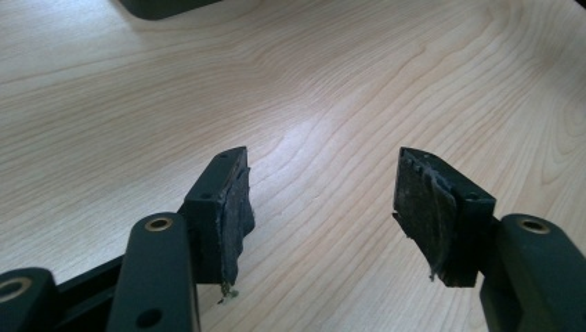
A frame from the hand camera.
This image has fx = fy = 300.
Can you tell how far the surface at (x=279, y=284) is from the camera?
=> 0.123 m
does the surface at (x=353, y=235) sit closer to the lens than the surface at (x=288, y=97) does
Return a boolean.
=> True
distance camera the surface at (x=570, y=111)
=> 0.264 m
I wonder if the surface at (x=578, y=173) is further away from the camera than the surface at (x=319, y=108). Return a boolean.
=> True
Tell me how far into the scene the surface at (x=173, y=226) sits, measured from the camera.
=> 0.069 m
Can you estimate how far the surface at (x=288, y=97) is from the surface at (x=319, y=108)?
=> 0.019 m
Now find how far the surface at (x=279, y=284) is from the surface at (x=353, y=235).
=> 0.043 m
